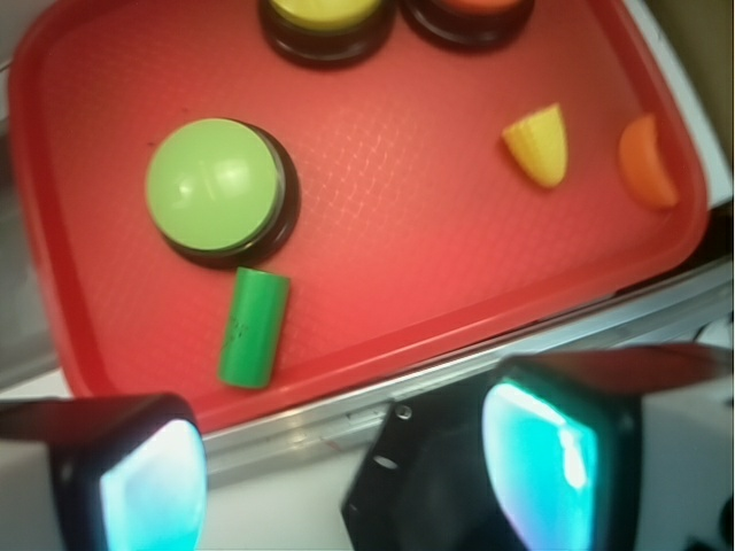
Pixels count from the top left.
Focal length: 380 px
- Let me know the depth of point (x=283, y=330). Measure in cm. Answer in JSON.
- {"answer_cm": 22.5}
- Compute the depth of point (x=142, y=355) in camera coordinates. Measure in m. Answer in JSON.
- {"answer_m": 0.225}
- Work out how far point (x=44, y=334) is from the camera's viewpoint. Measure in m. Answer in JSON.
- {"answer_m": 0.230}
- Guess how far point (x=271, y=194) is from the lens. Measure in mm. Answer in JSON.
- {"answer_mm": 199}
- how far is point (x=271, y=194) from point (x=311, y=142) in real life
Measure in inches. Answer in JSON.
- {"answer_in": 2.2}
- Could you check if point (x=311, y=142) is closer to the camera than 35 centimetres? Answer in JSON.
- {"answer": true}
